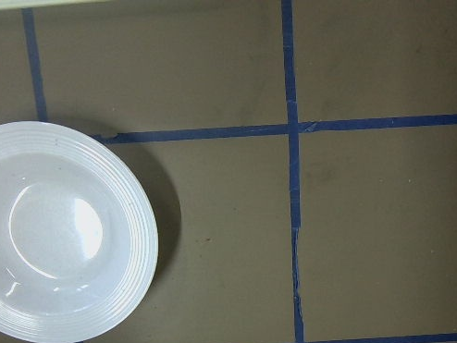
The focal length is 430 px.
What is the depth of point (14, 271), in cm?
44.4
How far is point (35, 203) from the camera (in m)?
0.435
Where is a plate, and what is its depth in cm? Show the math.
Pixel: (66, 230)
Edge pixels: (65, 128), (65, 342)
Span in the image = 342 − 128 = 214 px
True span ≈ 21.7 cm
Distance from the camera = focal length × true span / span in the image = 430 × 21.7 / 214 = 43.6 cm
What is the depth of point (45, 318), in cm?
44.3
